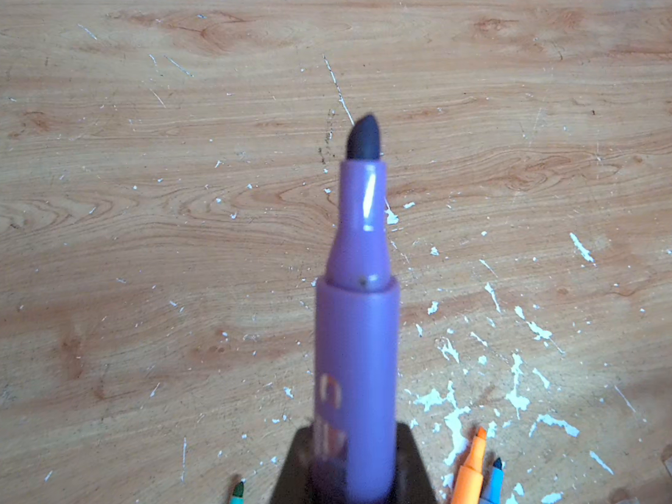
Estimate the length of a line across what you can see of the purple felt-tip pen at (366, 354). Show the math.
Actual size: about 1.4 cm
Edges: (315, 353), (396, 355)
Apparent size = sqrt((396 - 315)^2 + (355 - 353)^2) = 81 px
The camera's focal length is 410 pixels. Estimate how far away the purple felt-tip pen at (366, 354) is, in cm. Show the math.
Distance from the camera = focal length * actual size / apparent size = 410 * 1.4 / 81 = 7.1 cm
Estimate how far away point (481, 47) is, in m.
0.457
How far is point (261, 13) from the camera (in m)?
0.423
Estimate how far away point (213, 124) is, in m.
0.357
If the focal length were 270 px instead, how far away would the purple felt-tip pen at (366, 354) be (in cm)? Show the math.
Distance from the camera = focal length * actual size / apparent size = 270 * 1.4 / 81 = 4.7 cm
